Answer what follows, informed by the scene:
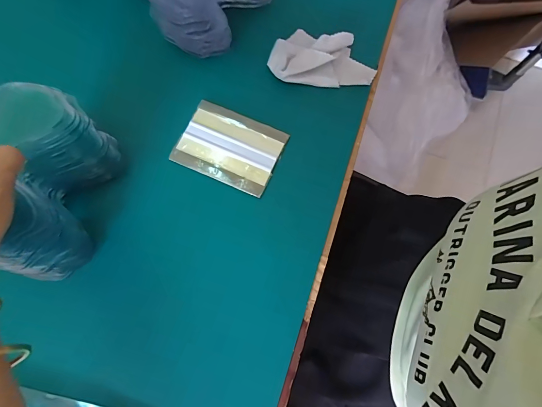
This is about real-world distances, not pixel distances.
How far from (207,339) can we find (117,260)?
4.57 inches

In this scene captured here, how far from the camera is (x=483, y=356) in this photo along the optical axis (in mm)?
167

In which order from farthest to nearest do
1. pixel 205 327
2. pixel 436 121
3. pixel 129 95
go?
pixel 436 121, pixel 129 95, pixel 205 327

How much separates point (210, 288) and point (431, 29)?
994 millimetres

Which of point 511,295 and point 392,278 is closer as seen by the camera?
point 511,295

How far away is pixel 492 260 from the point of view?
18.9cm

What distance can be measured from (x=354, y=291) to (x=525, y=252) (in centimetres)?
22.8

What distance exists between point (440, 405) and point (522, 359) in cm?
5.8

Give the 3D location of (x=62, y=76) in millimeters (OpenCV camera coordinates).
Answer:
(-298, -180, 445)

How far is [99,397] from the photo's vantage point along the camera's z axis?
0.848ft

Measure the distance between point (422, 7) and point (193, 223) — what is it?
0.928m

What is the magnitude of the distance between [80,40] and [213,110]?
26.0 cm

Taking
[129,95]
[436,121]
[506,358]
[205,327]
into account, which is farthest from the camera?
[436,121]

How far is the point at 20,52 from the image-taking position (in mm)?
426

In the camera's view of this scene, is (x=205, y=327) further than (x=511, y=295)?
Yes

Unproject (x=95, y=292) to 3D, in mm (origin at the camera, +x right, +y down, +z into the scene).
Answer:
(-161, 81, 285)

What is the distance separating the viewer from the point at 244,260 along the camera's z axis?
347 millimetres

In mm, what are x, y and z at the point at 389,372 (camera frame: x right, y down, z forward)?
(127, 181, 333)

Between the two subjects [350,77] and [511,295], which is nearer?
[511,295]

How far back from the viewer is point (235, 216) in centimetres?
36.4

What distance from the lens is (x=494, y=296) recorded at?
0.585ft

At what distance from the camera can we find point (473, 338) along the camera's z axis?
0.178 meters

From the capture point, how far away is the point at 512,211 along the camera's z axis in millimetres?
190
